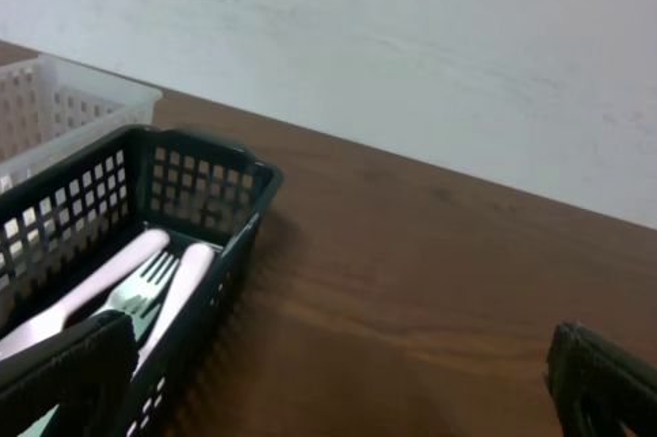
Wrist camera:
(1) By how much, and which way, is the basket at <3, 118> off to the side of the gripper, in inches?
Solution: Left: 10.9 in
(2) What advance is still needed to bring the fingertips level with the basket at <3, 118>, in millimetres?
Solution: 278 mm
